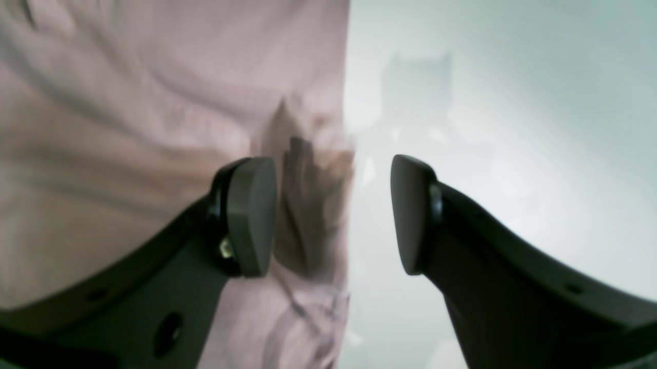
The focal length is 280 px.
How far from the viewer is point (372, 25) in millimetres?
180

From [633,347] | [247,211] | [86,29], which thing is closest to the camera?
[633,347]

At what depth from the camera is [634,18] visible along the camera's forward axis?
0.592 ft

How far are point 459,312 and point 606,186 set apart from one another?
7.30 inches

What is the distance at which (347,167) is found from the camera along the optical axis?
184 millimetres

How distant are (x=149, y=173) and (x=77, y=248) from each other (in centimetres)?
6.8

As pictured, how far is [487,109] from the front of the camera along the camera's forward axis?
184 millimetres

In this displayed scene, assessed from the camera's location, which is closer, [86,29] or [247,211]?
[247,211]

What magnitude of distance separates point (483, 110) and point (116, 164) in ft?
0.794

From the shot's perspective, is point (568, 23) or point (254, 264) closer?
point (254, 264)

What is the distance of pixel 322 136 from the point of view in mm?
184

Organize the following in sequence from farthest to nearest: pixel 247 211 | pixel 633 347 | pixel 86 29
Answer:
pixel 86 29 → pixel 247 211 → pixel 633 347

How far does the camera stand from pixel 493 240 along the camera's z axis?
65mm

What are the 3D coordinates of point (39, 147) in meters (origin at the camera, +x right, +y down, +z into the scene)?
(-0.184, -0.024, 0.176)

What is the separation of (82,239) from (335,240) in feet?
0.544

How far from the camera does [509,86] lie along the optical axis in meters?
0.184

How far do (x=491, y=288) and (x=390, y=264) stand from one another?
0.404 ft

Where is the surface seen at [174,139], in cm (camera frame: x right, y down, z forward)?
(-10.1, -3.0, 18.3)

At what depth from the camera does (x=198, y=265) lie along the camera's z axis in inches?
3.00

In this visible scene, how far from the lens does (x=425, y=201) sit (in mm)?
82

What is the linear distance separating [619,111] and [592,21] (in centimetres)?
6.2

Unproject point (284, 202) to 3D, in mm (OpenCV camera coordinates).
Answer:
(-29, 11, 181)

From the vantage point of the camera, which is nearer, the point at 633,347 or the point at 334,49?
the point at 633,347
